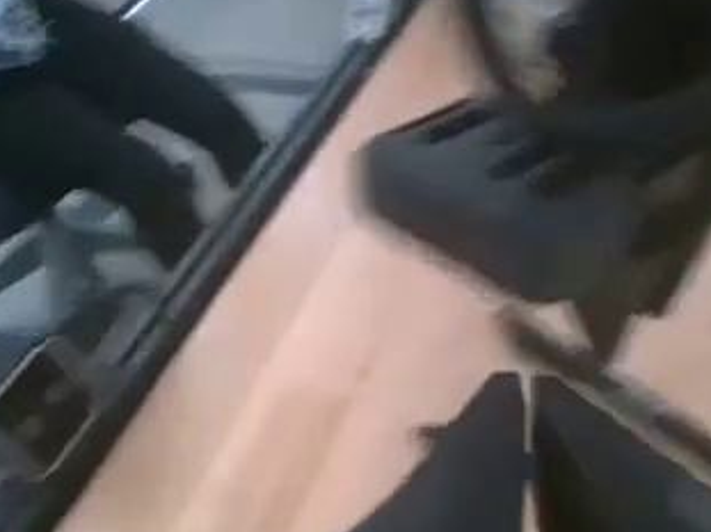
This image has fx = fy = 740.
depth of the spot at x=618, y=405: 275 mm
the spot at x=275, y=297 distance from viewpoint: 360 mm
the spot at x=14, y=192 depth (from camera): 1157 mm
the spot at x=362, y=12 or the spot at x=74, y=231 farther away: the spot at x=74, y=231
